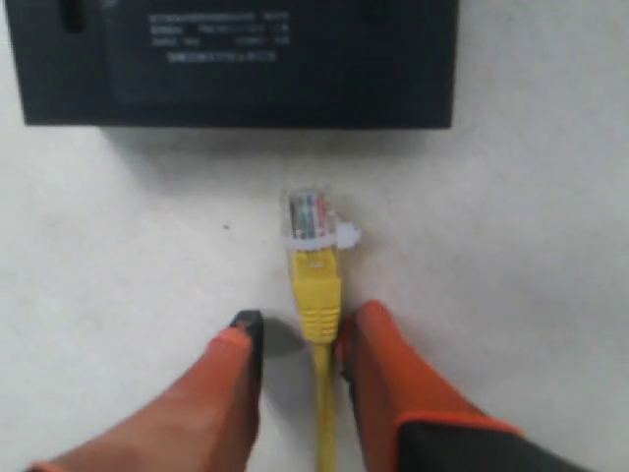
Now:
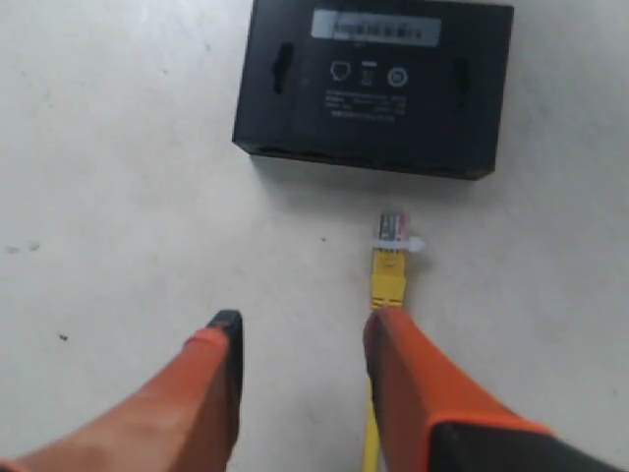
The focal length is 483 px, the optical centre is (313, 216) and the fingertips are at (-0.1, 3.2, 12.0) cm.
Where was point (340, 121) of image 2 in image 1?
[186, 70]
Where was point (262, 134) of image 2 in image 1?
[71, 108]
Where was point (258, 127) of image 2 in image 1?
[60, 98]
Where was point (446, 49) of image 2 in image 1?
out of view
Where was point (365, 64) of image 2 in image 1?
out of view
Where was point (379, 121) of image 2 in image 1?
[251, 62]
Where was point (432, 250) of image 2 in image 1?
[377, 224]
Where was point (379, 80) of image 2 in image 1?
out of view
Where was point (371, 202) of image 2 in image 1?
[280, 166]
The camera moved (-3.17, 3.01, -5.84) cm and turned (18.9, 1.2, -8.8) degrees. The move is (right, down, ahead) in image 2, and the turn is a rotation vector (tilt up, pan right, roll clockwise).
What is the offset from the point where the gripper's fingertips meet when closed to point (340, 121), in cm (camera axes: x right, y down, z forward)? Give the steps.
In image 1: (186, 70)
Lens distortion: small
With the camera's turn undone = (186, 70) rotated by (-18.9, -1.2, 8.8) degrees = (192, 215)
Disparity in x = 192 − 340 = -148 px
Pixels from centre = 192 − 313 = -121 px
Depth = (focal length × move right − pixels from centre × move ahead) ÷ disparity = (483 × (-3.17) − (-121) × (-5.84)) ÷ (-148) = (-1531.11 − 706.64) ÷ (-148) = -2237.75 ÷ (-148) = 15.1 cm
Right of the camera = (x − centre x) × depth ÷ focal length = (340 − 313) × 15.1 ÷ 483 = 0.8 cm
Down from the camera = (y − centre y) × depth ÷ focal length = (121 − 216) × 15.1 ÷ 483 = -3.0 cm
Offset = (right, down, depth) − fingertips = (0.8, -3.0, 15.1) − (-0.1, 3.2, 12.0) = (0.9, -6.2, 3.1) cm
Between the fingers? no
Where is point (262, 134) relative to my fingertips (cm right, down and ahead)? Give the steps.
In image 1: (71, 108)
Lens distortion: small
With the camera's turn undone = (71, 108) rotated by (-18.9, -1.2, 8.8) degrees = (73, 233)
Disparity in x = 73 − 262 = -189 px
Pixels from centre = 73 − 313 = -240 px
Depth = (focal length × move right − pixels from centre × move ahead) ÷ disparity = (483 × (-3.17) − (-240) × (-5.84)) ÷ (-189) = (-1531.11 − 1401.6) ÷ (-189) = -2932.71 ÷ (-189) = 15.5 cm
Right of the camera = (x − centre x) × depth ÷ focal length = (262 − 313) × 15.5 ÷ 483 = -1.6 cm
Down from the camera = (y − centre y) × depth ÷ focal length = (134 − 216) × 15.5 ÷ 483 = -2.6 cm
Offset = (right, down, depth) − fingertips = (-1.6, -2.6, 15.5) − (-0.1, 3.2, 12.0) = (-1.5, -5.8, 3.5) cm
Between the fingers? no
